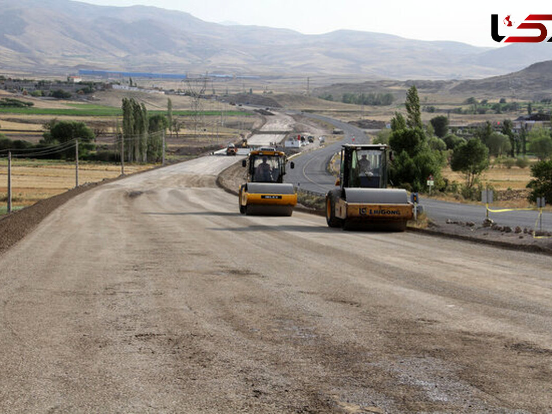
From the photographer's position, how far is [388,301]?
1436 cm

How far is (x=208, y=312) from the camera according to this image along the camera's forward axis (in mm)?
13322

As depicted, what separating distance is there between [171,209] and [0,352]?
3842 cm

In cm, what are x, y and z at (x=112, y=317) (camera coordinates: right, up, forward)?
(-284, -191, 1289)

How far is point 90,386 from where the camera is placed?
9.00 meters

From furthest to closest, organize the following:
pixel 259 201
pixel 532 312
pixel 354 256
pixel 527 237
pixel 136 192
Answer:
pixel 136 192, pixel 259 201, pixel 527 237, pixel 354 256, pixel 532 312

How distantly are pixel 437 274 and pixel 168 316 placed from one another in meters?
7.69

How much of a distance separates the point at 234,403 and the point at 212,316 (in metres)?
4.53

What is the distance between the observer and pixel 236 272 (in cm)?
1804

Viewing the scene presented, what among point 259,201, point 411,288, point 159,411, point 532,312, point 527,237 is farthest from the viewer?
point 259,201

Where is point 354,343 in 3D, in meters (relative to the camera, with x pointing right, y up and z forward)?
(1.16, -2.03, 11.09)

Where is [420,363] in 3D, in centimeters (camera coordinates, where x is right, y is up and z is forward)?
(195, -212, 1009)

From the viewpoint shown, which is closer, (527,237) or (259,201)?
(527,237)

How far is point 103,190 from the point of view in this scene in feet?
237

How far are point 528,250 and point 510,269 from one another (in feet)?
18.8

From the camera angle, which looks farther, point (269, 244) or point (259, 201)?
point (259, 201)

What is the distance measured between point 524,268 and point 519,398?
38.6 ft

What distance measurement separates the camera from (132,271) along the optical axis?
1819 cm

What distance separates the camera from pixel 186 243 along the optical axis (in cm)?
2500

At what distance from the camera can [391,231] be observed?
103 ft

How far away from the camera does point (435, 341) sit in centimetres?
1132

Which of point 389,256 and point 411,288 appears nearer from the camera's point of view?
point 411,288

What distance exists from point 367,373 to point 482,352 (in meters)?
2.09
